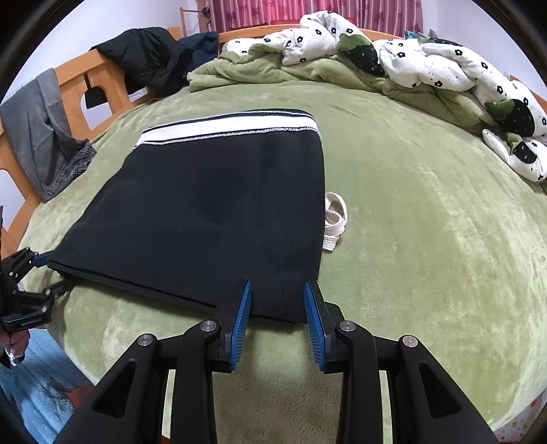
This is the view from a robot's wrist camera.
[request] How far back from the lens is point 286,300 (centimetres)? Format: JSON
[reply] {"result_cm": 13.3}
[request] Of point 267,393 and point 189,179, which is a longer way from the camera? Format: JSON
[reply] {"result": "point 189,179"}
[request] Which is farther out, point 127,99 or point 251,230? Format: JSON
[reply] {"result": "point 127,99"}
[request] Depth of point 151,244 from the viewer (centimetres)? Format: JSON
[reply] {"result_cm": 15.4}
